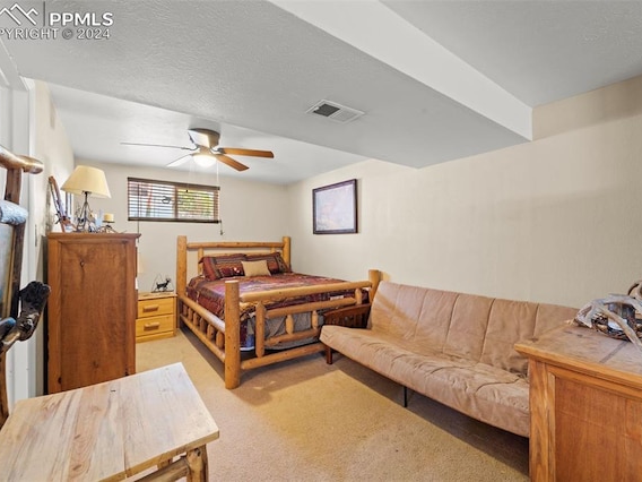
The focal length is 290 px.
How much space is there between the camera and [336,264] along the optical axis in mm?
4130

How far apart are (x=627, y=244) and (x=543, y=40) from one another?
1.30 metres

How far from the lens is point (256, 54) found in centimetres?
120

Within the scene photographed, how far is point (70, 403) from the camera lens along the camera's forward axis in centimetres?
111

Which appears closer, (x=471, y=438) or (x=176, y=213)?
(x=471, y=438)

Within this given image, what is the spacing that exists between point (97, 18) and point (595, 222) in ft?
8.97

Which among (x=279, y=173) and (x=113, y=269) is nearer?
(x=113, y=269)

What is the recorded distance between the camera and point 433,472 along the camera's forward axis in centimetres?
152

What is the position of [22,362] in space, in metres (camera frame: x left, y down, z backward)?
(1.54, 0.63, -1.58)

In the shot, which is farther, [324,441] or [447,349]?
[447,349]

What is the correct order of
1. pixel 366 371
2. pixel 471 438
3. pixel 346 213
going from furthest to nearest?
pixel 346 213, pixel 366 371, pixel 471 438

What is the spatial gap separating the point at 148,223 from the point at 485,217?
163 inches

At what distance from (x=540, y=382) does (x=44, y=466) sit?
1.63m

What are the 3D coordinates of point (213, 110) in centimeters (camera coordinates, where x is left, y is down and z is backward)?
(63, -77, -175)

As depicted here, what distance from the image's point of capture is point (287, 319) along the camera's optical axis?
9.19 feet

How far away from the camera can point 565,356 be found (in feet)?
3.35

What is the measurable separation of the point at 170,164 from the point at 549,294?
388cm

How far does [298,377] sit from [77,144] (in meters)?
3.27

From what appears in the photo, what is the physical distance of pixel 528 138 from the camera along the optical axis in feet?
6.68

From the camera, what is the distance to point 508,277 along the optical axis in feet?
7.38

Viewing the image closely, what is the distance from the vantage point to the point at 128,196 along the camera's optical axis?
4015 mm

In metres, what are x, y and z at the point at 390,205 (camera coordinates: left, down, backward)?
(-0.81, -0.41, -3.29)

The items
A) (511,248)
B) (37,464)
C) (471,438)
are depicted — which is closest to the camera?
(37,464)
